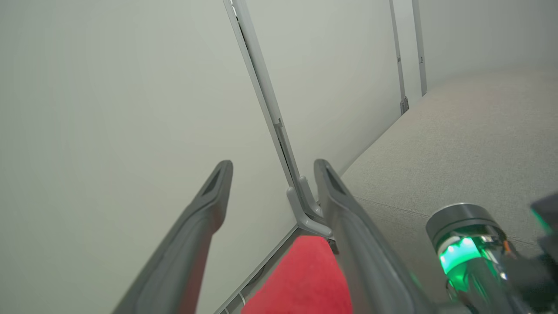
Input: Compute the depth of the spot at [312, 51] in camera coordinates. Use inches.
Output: That's 32.4 in.
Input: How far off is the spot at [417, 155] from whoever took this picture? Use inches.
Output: Roughly 22.2 in.
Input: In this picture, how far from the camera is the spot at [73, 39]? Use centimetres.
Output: Roughly 39.8 cm from the viewpoint.
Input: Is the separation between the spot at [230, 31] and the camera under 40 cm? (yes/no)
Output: no
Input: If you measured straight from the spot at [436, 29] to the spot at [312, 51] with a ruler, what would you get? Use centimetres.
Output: Around 71.4 cm.
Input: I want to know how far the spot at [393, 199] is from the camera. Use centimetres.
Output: Somewhere near 48.1 cm.
